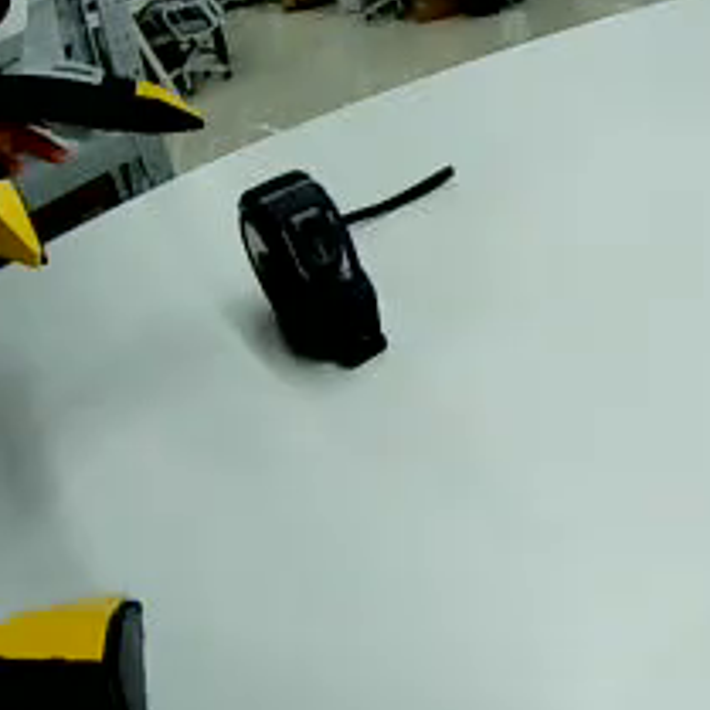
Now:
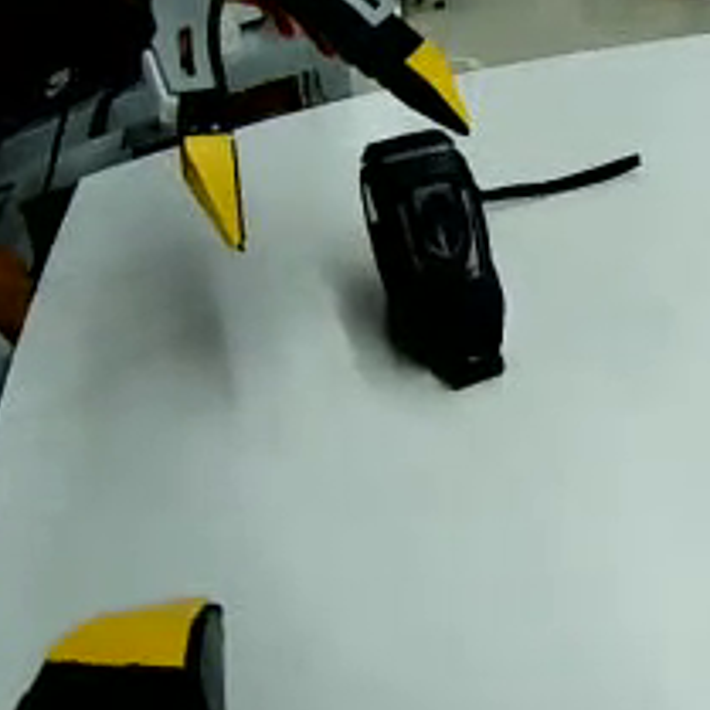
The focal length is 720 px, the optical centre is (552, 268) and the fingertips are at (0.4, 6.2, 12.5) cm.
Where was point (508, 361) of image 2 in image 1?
[389, 341]
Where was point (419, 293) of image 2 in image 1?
[308, 301]
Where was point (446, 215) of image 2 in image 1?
[320, 231]
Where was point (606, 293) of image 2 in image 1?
[456, 291]
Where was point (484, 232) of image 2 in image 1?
[349, 241]
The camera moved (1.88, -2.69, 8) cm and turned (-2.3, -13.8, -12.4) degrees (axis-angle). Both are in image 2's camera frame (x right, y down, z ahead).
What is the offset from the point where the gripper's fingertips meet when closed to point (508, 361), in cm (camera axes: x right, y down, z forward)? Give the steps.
In image 1: (389, 341)
Lens distortion: small
Corrected for the turn = (389, 341) rotated by (2.3, 13.8, 12.4) degrees = (556, 293)
Shift in y = 293 - 361 = -68 px
Pixels from centre = 293 - 268 = 25 px
Depth = (focal length · move down - pixels from centre · move ahead) / shift = (720 · (-2.69) - 25 · 8) / (-68) = (-1936.8 - 200) / (-68) = -2136.8 / (-68) = 31.4 cm
Right of the camera = (x - centre x) · depth / focal length = (508 - 552) · 31.4 / 720 = -1.9 cm
Down from the camera = (y - centre y) · depth / focal length = (361 - 268) · 31.4 / 720 = 4.1 cm
Offset = (right, down, depth) - fingertips = (-1.9, 4.1, 31.4) - (0.4, 6.2, 12.5) = (-2.3, -2.1, 18.9) cm
If I closed now, would that point be between the fingertips? no
